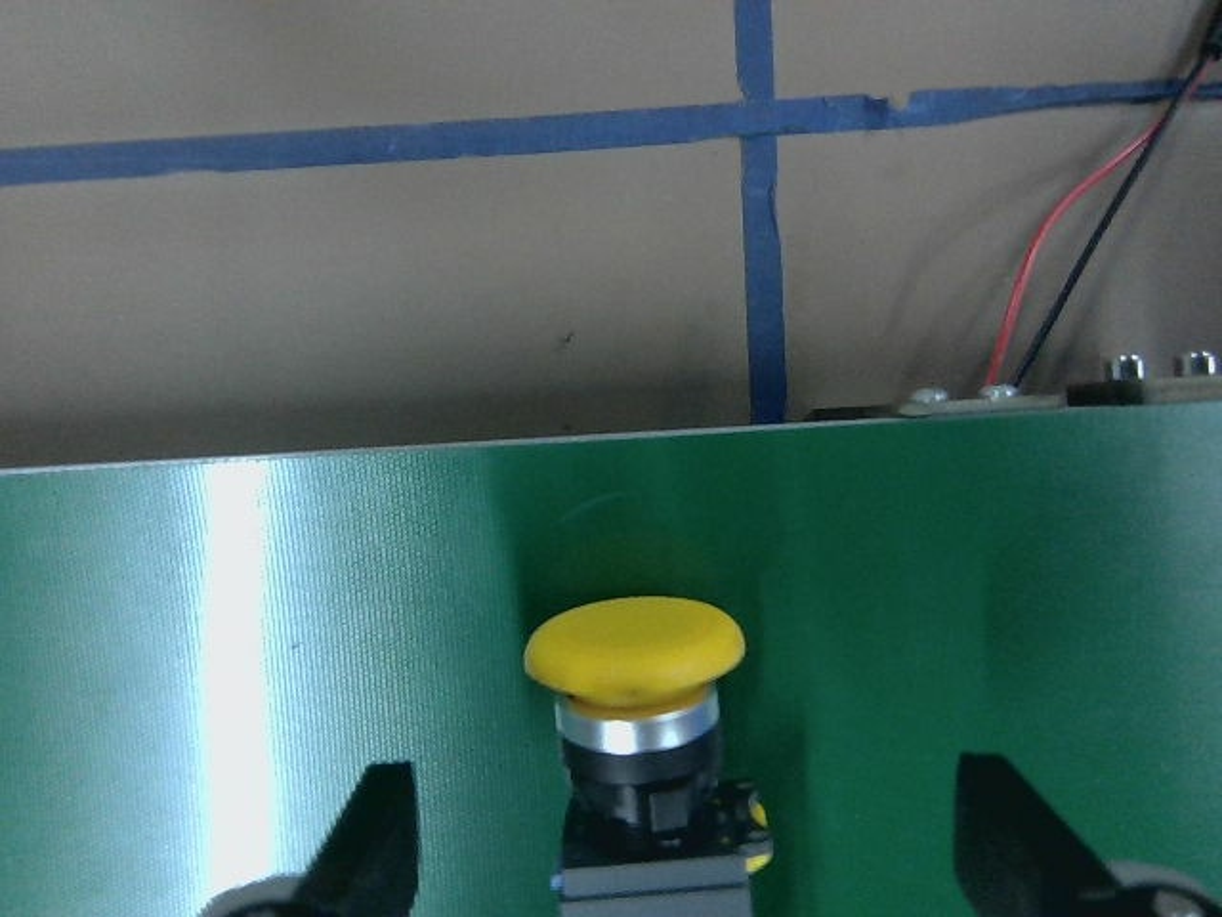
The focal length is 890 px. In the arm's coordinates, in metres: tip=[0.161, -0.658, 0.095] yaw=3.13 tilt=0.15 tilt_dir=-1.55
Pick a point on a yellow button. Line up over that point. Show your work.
Yellow button: at (646, 650)
Going straight down, the gripper lands at: (680, 778)
Error right in the picture ≈ -0.005 m
Error up in the picture ≈ 0.023 m
Picture right, in the arm's axes = (cos(yaw), sin(yaw)) = (cos(3.13), sin(3.13)) = (-1.000, 0.012)
Picture up, in the arm's axes = (-sin(yaw), cos(yaw)) = (-0.012, -1.000)
Move = error right × picture right + error up × picture up = -0.005 × (-1.000, 0.012) + 0.023 × (-0.012, -1.000) = (0.005, -0.023) m
New position = tip + move = (0.161, -0.658) + (0.005, -0.023) = (0.166, -0.681) m
Length of the move = √(0.005² + (-0.023)²) = 0.024 m
Lined up to begin with (within 0.02 m)? 0.024 ≥ 0.02, so no
